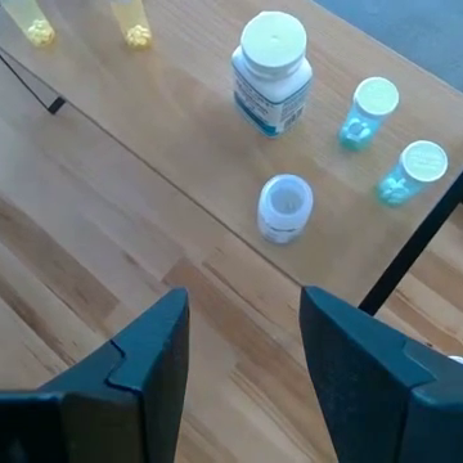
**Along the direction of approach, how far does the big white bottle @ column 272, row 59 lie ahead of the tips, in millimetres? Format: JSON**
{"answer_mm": 172}

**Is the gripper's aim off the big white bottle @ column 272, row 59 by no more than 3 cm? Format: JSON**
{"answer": false}

